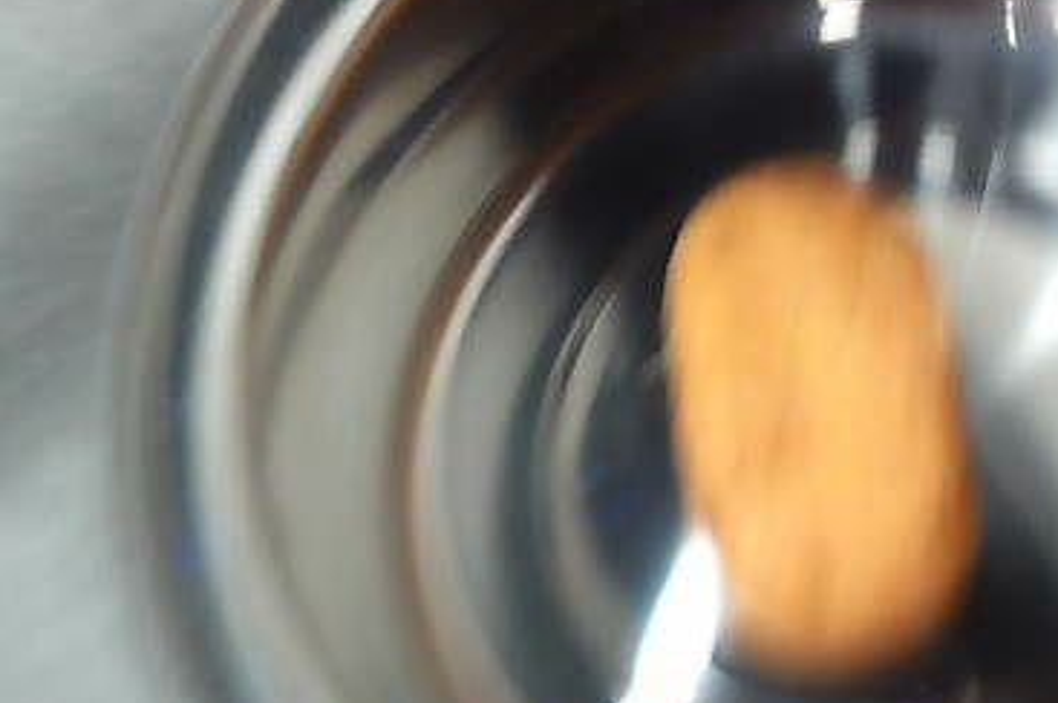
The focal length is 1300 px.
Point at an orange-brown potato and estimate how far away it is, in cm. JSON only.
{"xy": [823, 456], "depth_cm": 22.2}
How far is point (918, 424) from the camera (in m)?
0.22
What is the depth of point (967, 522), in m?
0.23
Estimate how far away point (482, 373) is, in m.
0.28
